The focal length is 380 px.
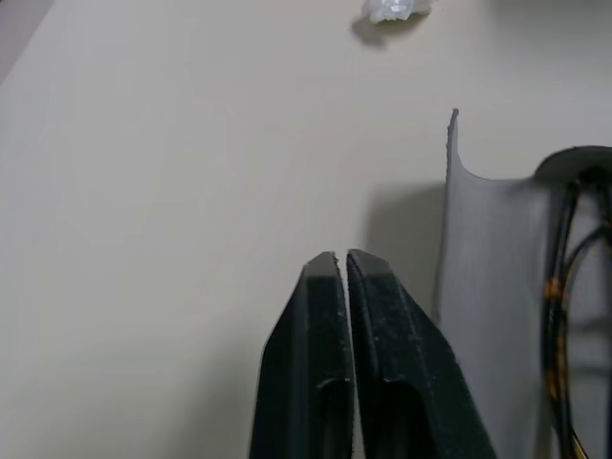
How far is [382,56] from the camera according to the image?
23.3 centimetres

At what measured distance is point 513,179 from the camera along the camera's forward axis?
0.586 ft

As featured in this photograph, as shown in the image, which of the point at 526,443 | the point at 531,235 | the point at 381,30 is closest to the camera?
the point at 526,443

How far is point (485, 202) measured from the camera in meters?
0.177

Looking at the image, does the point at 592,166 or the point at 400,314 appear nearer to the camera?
the point at 400,314

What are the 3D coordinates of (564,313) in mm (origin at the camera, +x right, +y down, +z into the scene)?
(103, 33, 149)

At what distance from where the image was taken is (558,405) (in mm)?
134

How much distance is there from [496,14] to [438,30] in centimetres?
3.5

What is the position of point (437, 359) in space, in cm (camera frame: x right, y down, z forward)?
(2.2, 2.1, 6.2)

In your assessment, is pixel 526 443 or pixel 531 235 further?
pixel 531 235

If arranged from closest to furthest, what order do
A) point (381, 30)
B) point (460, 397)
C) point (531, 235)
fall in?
point (460, 397) → point (531, 235) → point (381, 30)

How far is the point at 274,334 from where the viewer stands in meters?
0.070

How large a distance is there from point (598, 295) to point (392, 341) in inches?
5.28

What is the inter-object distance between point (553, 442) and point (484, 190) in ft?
0.343

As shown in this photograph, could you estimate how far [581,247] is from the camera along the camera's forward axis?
0.516 ft

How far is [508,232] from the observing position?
16.9cm

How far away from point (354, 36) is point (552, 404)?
22.6 centimetres

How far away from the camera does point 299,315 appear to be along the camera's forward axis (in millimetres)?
70

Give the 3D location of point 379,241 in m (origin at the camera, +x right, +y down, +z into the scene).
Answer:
(0.035, 0.005, 0.178)

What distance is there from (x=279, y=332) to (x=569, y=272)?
5.62 inches

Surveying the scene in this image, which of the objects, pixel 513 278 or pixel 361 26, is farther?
pixel 361 26

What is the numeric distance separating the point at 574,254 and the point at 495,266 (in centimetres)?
3.1

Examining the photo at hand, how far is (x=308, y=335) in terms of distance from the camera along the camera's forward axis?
6.4 cm
